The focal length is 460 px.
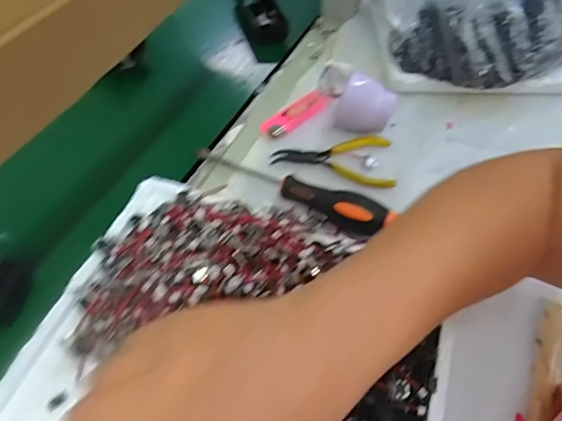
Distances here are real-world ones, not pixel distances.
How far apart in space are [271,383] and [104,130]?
51.2cm

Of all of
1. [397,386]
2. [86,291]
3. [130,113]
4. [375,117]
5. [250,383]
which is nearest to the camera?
[250,383]

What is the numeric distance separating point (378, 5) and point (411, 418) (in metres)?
0.424

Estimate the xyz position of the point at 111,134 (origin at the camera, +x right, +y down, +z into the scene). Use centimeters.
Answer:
(-22.4, -10.2, 61.7)

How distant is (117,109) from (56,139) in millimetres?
84

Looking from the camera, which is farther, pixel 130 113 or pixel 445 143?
pixel 130 113

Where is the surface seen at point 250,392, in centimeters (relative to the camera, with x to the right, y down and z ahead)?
(-1.2, 7.2, 18.5)

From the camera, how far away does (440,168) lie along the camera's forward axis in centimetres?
44.9

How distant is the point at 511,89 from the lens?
49.9cm

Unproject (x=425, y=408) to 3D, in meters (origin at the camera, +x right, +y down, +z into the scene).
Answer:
(0.093, 0.128, 0.297)

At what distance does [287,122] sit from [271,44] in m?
0.154

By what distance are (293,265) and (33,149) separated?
41.2 cm

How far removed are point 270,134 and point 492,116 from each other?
0.242 m

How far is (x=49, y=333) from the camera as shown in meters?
0.326

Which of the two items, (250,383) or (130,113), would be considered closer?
(250,383)

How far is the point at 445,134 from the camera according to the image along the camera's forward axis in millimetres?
468

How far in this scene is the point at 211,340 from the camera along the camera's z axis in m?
0.195

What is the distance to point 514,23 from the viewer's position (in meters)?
0.461

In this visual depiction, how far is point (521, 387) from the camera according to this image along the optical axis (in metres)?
0.327

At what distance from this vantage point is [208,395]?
182 mm

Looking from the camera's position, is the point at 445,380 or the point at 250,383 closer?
the point at 250,383

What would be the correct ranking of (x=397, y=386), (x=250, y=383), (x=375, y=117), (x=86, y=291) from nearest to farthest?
(x=250, y=383) < (x=397, y=386) < (x=86, y=291) < (x=375, y=117)

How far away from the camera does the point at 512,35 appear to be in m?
0.462
